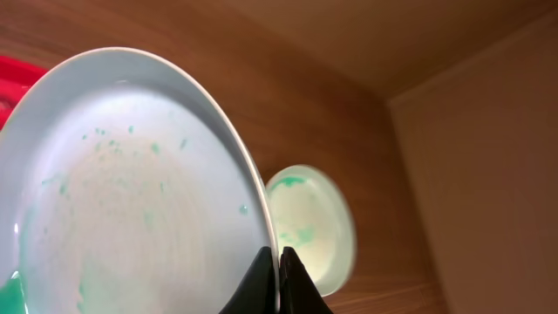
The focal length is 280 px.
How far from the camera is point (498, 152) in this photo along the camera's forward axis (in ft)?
2.075

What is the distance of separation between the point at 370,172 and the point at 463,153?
0.255 meters

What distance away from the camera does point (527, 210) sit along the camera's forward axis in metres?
0.576

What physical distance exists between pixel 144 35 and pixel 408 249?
63.6cm

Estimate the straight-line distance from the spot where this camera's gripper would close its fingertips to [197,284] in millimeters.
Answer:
40

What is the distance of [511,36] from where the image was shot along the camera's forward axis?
2.167ft

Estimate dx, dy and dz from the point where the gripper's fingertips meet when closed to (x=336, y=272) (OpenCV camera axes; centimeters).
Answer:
(9.1, 14.3, 33.4)

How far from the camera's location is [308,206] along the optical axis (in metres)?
0.449

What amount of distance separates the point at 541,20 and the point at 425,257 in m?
0.592

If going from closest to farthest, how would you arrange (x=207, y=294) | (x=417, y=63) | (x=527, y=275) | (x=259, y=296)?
1. (x=259, y=296)
2. (x=207, y=294)
3. (x=527, y=275)
4. (x=417, y=63)

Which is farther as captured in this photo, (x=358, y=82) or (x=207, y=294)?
(x=358, y=82)

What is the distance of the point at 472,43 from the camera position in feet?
2.216

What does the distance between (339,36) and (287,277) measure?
627 mm

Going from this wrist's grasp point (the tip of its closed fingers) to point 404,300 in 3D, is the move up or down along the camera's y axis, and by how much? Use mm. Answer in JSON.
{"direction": "down", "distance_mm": 237}

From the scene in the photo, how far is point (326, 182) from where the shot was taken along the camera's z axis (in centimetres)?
47.0

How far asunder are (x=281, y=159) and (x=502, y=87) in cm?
58.0

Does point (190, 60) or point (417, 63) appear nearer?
point (190, 60)

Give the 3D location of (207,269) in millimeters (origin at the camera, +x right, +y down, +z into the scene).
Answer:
(-27, 45, 111)

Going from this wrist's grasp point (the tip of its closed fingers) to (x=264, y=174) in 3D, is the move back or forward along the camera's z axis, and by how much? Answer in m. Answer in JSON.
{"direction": "forward", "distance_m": 0.326}

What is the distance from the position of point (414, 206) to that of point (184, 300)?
0.720m

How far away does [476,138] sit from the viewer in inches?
26.38

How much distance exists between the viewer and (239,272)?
10.6cm

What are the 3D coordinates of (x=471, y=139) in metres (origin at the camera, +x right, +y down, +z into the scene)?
(0.470, -0.038, 0.677)

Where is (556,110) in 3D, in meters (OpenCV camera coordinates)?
(0.575, -0.093, 0.576)

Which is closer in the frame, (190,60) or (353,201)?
(190,60)

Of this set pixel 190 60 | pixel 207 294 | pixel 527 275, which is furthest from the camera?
pixel 527 275

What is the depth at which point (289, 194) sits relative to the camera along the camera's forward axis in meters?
0.433
